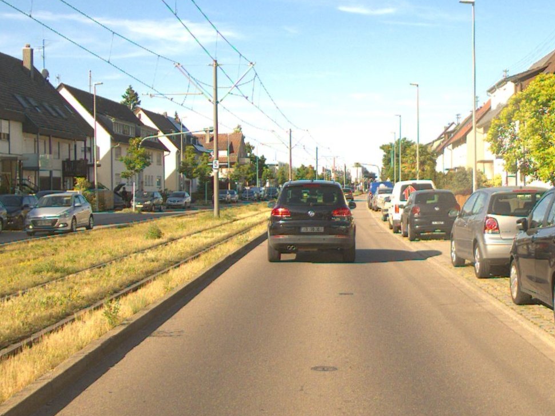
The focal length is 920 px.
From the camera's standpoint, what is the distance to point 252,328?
1006cm

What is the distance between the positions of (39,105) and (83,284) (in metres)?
63.5

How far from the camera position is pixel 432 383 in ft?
23.7

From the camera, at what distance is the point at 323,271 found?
16.8m

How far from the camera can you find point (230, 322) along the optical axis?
10.7 meters

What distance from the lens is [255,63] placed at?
43670 millimetres

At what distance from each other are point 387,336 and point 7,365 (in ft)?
12.6

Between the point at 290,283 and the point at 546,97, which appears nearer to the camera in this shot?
the point at 290,283

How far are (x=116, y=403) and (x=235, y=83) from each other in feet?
123

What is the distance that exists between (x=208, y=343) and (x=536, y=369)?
10.6 feet

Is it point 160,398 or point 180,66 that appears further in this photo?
point 180,66

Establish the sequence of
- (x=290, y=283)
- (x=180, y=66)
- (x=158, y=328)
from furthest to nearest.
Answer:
(x=180, y=66) > (x=290, y=283) > (x=158, y=328)

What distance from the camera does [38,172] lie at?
236 ft

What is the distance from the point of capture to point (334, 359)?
328 inches

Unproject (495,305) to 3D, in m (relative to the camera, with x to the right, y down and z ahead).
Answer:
(2.84, 1.22, 11.90)

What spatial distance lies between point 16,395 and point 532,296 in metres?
7.27

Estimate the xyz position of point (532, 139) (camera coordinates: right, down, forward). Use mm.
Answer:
(7979, -2052, 28349)

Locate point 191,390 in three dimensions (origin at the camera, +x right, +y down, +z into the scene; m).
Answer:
(-0.65, 1.33, 7.17)

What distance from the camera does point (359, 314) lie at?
1112 cm

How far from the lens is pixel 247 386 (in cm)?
719

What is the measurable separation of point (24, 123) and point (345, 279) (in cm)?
5752

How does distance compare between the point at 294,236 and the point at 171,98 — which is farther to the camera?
the point at 171,98

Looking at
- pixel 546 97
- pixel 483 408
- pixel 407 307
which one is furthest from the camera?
pixel 546 97
